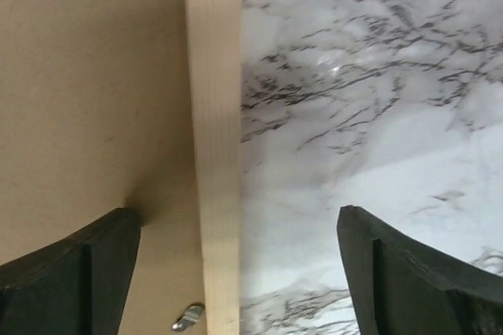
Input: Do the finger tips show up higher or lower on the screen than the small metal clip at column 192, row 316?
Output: Higher.
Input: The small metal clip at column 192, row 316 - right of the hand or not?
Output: Nope.
